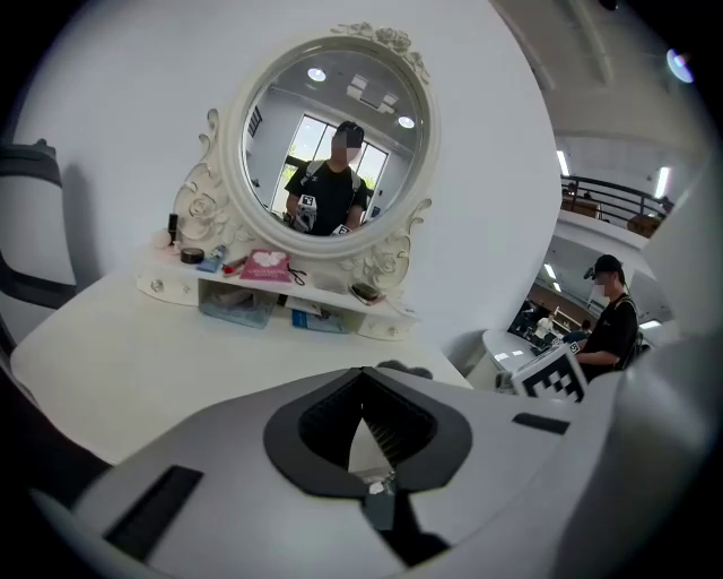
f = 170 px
**Check whether point column 487, row 213 lies at a greater depth than point column 312, row 340. Return a boolean.**
true

**What's the length of the vector from point column 287, row 236 to point column 487, row 213? Round it.**
about 72 cm

**How far apart are point column 312, row 340 and point column 216, row 354 in real space, point to point? Round it.**
about 19 cm

**Which has the larger depth value, point column 216, row 354 or point column 450, row 191?**
point column 450, row 191

**What's the depth to point column 360, row 269? Round it.**
about 49 cm

